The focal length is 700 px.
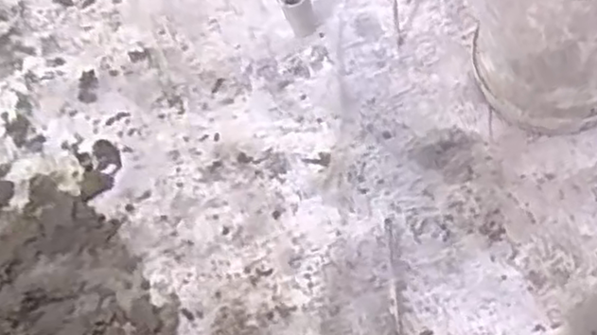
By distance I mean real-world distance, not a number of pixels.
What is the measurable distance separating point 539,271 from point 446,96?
0.367 metres

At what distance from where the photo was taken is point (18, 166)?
1392mm

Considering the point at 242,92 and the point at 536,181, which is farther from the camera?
the point at 242,92

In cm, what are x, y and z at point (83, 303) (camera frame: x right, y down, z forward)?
(-35.9, 23.1, 125.8)

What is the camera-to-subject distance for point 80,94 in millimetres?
1425

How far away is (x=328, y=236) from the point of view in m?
1.232

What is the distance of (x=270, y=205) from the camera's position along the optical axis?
1276mm

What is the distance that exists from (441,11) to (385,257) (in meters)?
0.512

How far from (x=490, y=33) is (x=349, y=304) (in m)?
0.500

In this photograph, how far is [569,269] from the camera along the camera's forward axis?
1.111 metres

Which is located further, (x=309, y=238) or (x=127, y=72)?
(x=127, y=72)

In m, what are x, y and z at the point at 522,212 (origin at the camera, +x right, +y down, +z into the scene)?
(0.386, 0.078, 1.169)

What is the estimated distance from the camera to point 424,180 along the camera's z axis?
1234 millimetres

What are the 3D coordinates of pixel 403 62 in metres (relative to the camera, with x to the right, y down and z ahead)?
(0.201, -0.200, 1.330)

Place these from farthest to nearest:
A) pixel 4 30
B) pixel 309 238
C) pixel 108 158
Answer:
pixel 4 30, pixel 108 158, pixel 309 238

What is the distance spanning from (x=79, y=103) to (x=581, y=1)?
37.37 inches

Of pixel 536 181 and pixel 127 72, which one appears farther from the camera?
pixel 127 72

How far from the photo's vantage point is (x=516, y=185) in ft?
3.914

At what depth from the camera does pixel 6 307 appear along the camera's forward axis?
1240mm

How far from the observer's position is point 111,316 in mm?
1243

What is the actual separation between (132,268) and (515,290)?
0.658 meters

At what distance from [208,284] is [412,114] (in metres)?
0.472

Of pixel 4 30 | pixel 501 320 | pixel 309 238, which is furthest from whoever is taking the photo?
pixel 4 30
